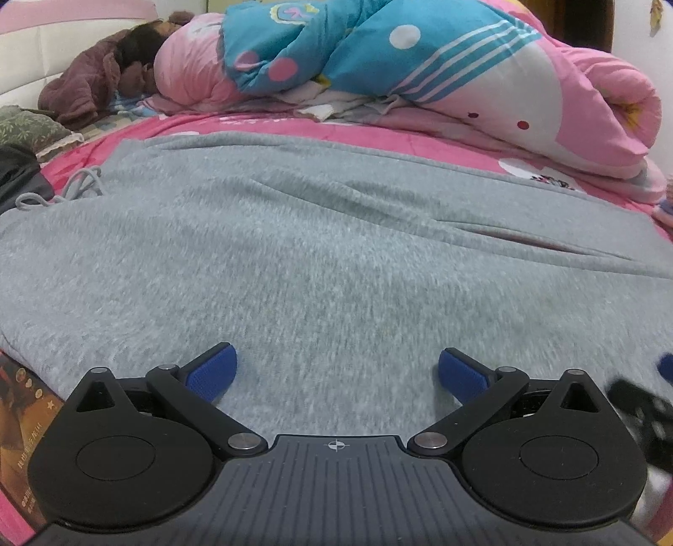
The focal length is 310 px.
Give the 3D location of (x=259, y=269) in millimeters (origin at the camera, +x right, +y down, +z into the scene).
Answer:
(-47, -4, 182)

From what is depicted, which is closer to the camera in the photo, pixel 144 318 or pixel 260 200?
pixel 144 318

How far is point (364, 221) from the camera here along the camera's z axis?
0.242 metres

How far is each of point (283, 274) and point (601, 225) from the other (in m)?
0.434

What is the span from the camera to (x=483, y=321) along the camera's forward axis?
0.545 feet

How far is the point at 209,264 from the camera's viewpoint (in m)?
0.182

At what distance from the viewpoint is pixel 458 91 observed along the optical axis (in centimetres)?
45.4

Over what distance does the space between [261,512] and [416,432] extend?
3.76 inches

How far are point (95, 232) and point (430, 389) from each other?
0.258 meters

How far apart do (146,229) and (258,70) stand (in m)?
0.529

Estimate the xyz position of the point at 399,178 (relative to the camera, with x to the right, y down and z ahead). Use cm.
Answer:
(7.1, -11.1, 34.6)

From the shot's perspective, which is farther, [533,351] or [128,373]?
[533,351]

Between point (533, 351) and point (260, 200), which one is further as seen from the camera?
point (260, 200)

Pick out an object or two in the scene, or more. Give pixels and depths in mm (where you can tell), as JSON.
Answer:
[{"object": "pink bed sheet", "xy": [379, 130], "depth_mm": 530}, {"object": "grey drawstring", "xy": [68, 194]}]

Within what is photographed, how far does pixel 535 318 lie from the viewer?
17.0cm

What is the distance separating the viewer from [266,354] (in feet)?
0.472

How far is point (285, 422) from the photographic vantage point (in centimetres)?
11.9

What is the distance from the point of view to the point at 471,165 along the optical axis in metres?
0.438
